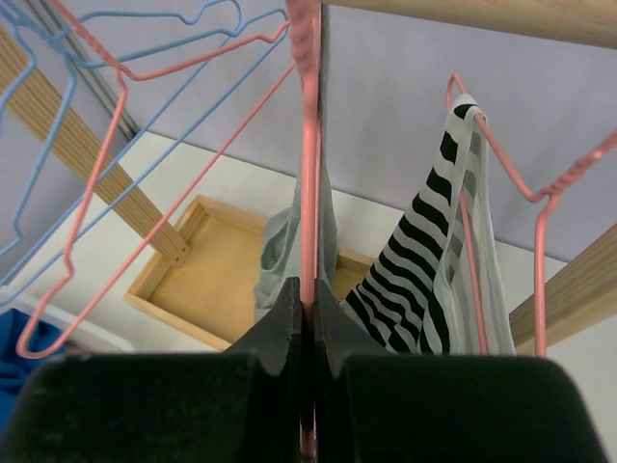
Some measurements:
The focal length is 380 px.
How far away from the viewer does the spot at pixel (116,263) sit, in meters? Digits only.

0.735

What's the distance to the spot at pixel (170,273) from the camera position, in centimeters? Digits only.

70.8

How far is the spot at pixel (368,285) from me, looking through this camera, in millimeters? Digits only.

549

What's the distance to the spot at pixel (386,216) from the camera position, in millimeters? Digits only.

735

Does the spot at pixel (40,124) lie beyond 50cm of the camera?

no

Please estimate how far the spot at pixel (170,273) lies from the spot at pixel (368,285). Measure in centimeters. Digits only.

38.4

